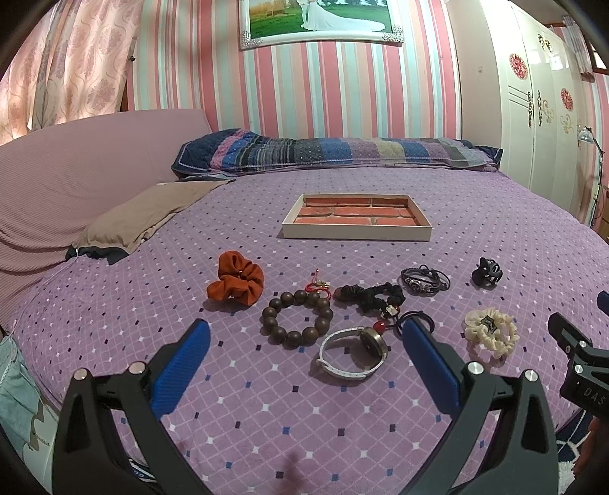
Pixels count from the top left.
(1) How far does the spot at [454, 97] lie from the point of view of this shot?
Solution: Depth: 57.1 inches.
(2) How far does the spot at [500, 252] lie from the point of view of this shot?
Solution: Depth: 15.5 inches.
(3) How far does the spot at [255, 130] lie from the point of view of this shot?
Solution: Depth: 70.6 inches.
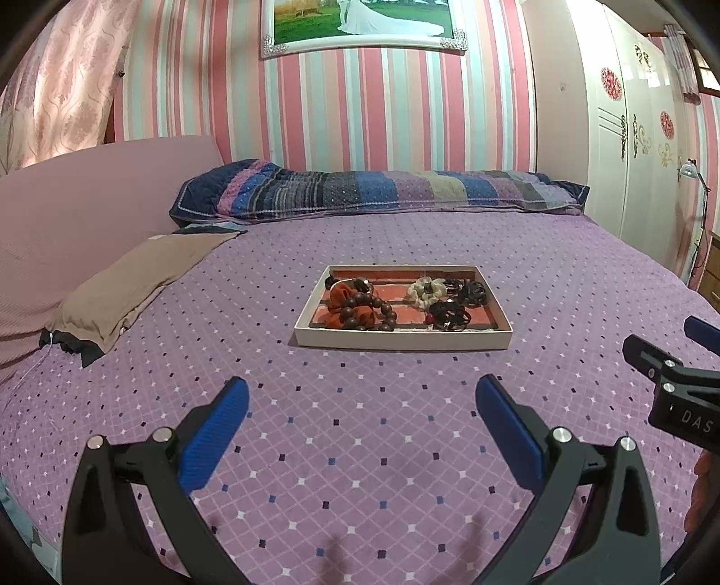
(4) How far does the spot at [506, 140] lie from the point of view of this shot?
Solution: Depth: 60.7 inches.
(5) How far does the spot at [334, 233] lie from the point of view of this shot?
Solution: Depth: 37.6 inches.
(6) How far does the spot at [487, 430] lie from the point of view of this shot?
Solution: Depth: 10.5 inches.
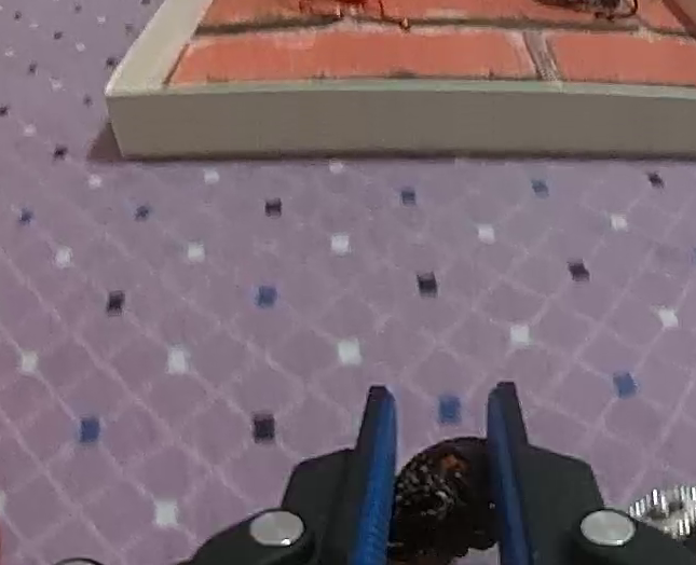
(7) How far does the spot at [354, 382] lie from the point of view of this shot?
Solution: Depth: 7.8 inches.
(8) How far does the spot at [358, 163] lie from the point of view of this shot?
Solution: Depth: 11.0 inches.
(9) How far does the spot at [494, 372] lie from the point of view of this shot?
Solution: Depth: 7.8 inches.
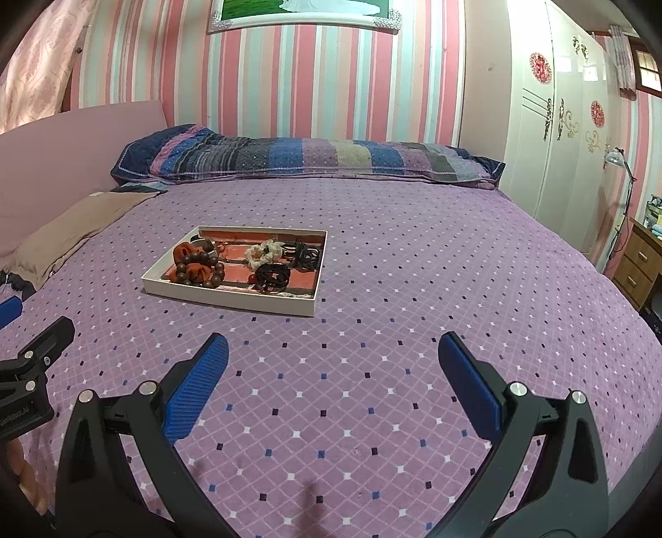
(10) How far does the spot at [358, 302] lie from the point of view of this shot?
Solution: Depth: 16.6 inches.
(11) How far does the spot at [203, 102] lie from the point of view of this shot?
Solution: Depth: 56.6 inches.
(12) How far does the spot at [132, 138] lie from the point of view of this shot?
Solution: Depth: 43.4 inches.
